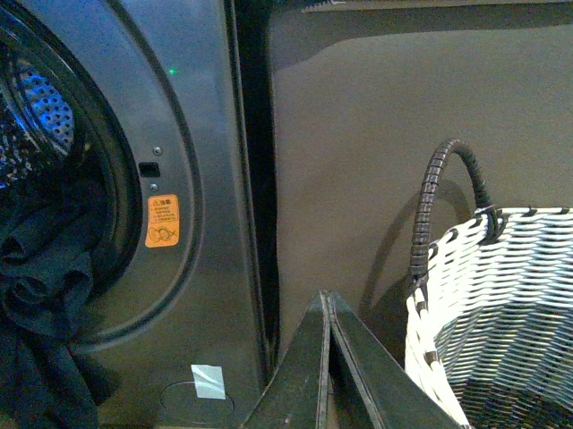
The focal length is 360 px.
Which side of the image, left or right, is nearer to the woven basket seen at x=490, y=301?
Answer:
Right
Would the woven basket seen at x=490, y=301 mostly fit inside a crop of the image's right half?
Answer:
Yes
